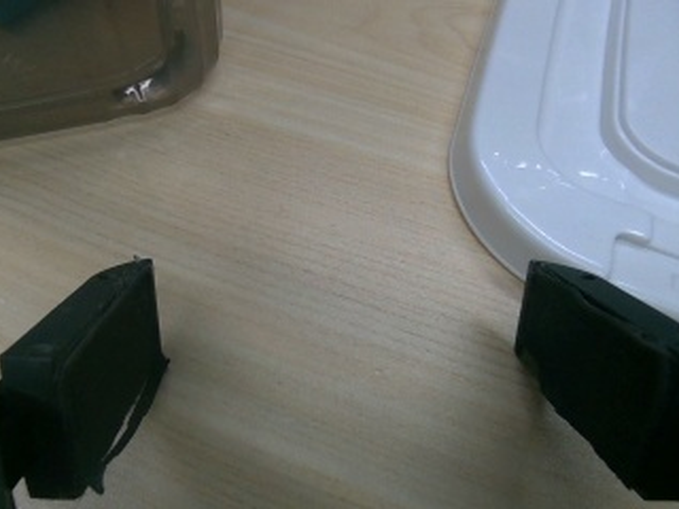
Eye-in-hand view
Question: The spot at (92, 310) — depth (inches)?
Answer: 2.6

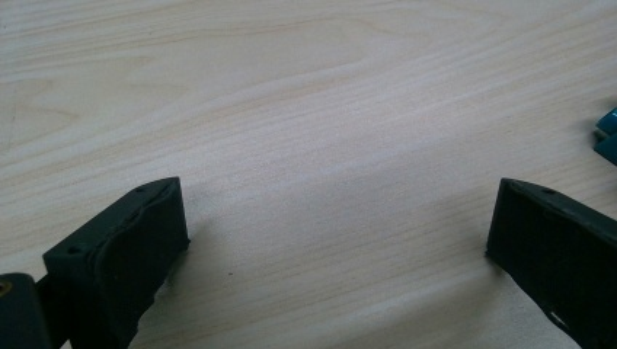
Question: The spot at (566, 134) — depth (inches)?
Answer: 4.5

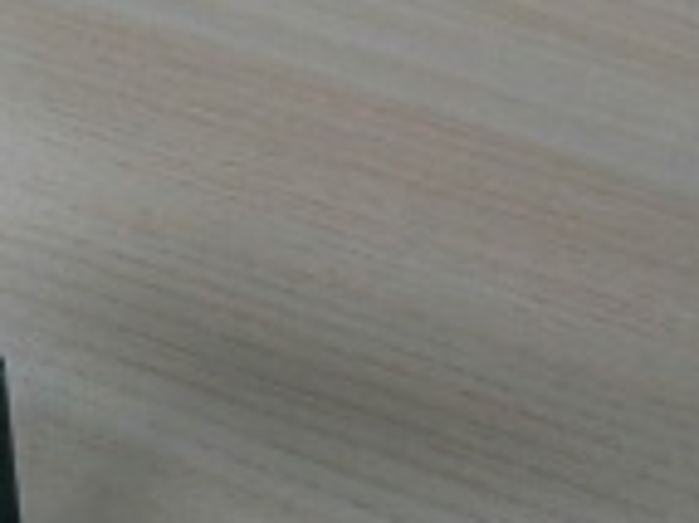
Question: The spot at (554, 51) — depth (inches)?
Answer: 5.4

